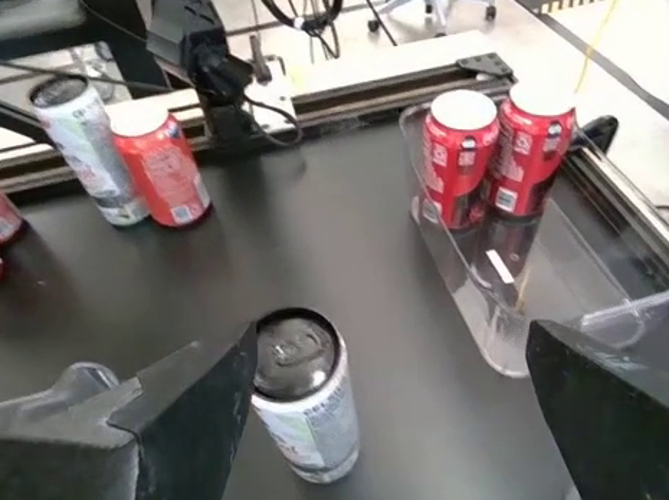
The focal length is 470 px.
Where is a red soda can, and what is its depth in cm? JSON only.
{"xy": [150, 142], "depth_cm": 43.5}
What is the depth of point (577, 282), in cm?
43.8
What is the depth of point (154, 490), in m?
0.062
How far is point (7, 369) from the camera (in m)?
0.425
